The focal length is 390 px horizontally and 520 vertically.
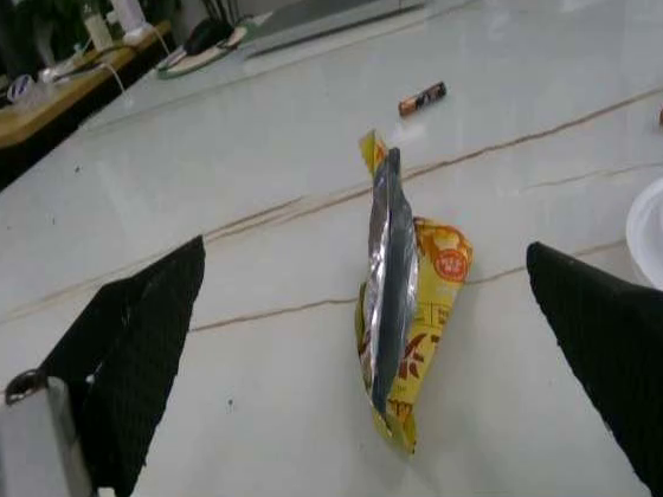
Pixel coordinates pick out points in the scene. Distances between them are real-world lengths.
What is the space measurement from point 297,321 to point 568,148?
187 mm

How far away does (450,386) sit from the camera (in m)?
0.166

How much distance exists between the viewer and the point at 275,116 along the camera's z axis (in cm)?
42.4

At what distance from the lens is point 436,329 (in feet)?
0.552

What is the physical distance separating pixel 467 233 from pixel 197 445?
0.547 ft

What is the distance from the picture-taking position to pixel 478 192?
24.0 centimetres

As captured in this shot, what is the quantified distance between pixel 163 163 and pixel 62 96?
38.17 inches

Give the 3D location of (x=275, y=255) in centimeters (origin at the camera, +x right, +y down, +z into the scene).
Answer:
(-3.9, 0.3, 26.3)

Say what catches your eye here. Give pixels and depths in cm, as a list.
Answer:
- yellowish wrapper (403, 279): 14.7 cm

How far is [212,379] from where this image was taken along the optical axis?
0.209 metres

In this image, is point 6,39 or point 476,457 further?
point 6,39

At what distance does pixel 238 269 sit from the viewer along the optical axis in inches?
10.45

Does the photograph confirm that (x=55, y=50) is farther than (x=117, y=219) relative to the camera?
Yes

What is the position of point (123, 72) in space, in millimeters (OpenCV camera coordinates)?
(-738, -468, 1337)

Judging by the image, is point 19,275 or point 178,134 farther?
point 178,134

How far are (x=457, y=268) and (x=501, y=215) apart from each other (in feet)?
0.179

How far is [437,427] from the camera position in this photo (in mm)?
156

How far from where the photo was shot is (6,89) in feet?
4.574
